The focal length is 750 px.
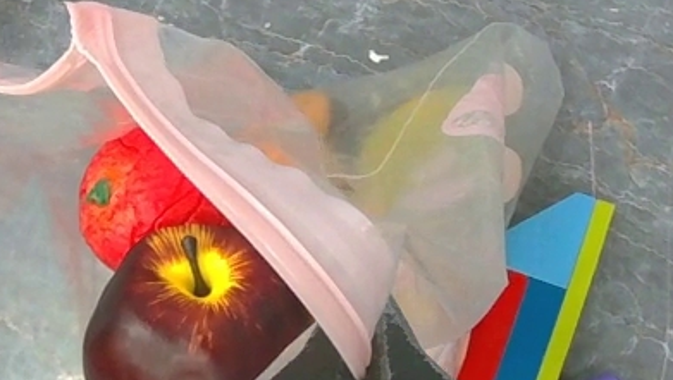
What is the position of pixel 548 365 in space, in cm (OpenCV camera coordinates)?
(10.1, 8.4, 34.7)

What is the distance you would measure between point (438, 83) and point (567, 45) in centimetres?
7.9

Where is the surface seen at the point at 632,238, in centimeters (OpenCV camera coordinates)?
(15.7, 2.6, 38.5)

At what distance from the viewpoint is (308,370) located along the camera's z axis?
0.102 m

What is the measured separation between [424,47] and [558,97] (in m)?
0.078

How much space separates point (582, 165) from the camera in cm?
39.4

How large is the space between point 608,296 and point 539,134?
92mm

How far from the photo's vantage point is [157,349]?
20.6 cm

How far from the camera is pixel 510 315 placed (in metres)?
0.351

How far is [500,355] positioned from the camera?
0.349 metres

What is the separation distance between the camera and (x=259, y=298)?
0.680 ft

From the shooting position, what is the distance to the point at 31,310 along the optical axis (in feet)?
1.325

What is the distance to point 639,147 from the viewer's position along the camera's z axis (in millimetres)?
393

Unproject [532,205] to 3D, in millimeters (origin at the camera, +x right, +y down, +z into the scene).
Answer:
(105, 8, 392)

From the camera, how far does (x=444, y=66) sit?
40.0 cm
